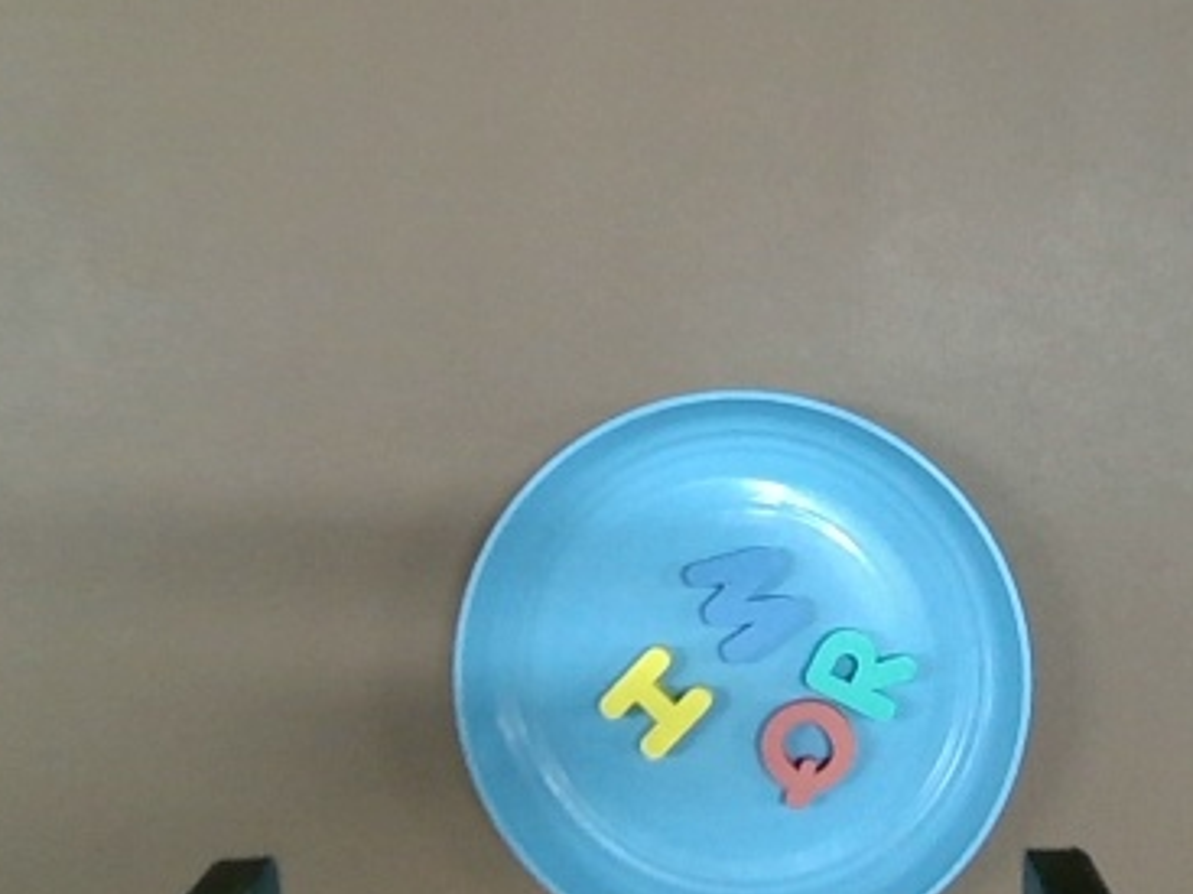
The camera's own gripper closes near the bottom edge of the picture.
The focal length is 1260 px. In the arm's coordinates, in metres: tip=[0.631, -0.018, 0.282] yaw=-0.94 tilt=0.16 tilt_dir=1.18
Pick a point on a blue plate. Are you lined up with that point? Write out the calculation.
Blue plate: at (544, 749)
Going straight down, the gripper lands at: (766, 596)
Error right in the image ≈ -0.080 m
Error up in the image ≈ -0.055 m
Image right, in the arm's axes = (cos(yaw), sin(yaw)) = (cos(-0.94), sin(-0.94)) = (0.590, -0.808)
Image up, in the arm's axes = (-sin(yaw), cos(yaw)) = (0.808, 0.590)
Move = error right × image right + error up × image up = -0.080 × (0.590, -0.808) + (-0.055) × (0.808, 0.590) = (-0.092, 0.032) m
Goal = tip + move = (0.631, -0.018) + (-0.092, 0.032) = (0.539, 0.014) m
Distance to move = √((-0.092)² + 0.032²) = 0.097 m
Lined up (within 0.02 m)? 0.097 ≥ 0.02, so no
